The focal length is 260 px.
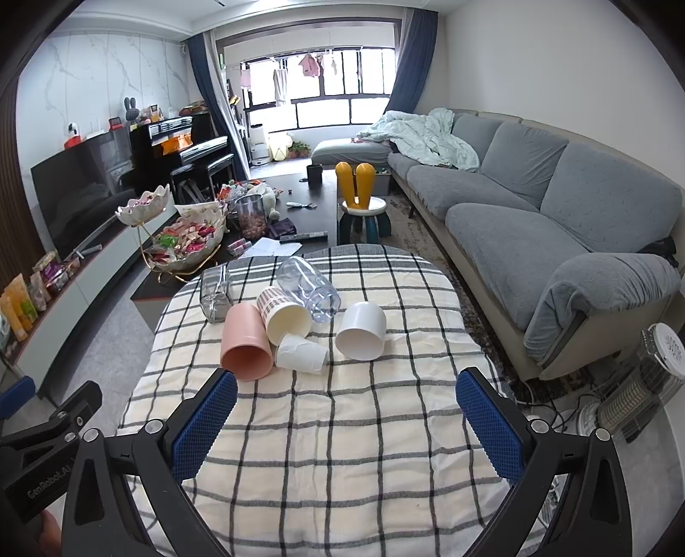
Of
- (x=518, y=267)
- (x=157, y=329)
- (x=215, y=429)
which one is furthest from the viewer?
(x=518, y=267)

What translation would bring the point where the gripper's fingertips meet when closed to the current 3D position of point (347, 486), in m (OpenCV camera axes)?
(-0.001, 0.171, 0.103)

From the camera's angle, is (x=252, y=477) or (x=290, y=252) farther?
(x=290, y=252)

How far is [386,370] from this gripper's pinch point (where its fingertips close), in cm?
23.9

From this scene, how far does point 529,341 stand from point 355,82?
4.686 m

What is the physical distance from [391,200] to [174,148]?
6.642 feet

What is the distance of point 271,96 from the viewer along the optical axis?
3.393 m

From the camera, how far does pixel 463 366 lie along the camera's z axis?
0.344 meters

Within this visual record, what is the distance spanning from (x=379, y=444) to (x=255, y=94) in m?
4.934

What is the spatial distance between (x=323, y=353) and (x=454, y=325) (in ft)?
0.720

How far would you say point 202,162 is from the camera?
2200 millimetres

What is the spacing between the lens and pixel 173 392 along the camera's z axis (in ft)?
1.044

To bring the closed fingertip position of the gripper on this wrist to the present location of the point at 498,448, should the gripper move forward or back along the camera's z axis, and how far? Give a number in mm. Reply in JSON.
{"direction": "back", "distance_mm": 65}

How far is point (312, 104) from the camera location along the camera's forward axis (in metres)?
3.650

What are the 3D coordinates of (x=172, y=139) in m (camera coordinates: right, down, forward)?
(-1.559, -1.386, 1.676)

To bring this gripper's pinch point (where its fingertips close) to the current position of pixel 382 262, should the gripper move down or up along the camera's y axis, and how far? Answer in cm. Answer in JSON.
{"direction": "up", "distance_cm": 10.4}

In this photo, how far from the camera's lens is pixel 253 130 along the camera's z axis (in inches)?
147.29

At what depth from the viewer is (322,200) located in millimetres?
1127

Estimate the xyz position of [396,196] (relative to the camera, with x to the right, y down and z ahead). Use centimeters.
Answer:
(43.8, -87.4, 221.1)

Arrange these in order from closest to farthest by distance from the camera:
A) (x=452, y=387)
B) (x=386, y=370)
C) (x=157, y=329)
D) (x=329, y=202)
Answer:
(x=452, y=387), (x=386, y=370), (x=157, y=329), (x=329, y=202)

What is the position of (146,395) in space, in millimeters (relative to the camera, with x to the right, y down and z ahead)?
(-320, 161, 308)

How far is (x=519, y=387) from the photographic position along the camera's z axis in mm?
755

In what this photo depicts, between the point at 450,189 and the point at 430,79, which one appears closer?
the point at 450,189

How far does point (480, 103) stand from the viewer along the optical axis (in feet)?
5.991

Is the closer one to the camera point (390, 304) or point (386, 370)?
point (386, 370)

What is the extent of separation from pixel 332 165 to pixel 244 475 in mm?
2440

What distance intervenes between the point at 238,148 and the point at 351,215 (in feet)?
7.559
